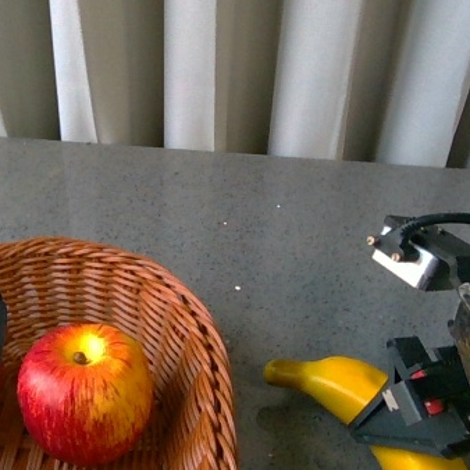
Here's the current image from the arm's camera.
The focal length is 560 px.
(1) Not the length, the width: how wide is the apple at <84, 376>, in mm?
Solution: 72 millimeters.
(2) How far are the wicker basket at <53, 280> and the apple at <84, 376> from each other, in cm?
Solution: 12.9 centimeters.
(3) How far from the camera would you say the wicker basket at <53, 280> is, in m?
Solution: 0.404 meters.
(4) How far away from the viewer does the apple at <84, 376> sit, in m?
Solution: 0.286 meters.
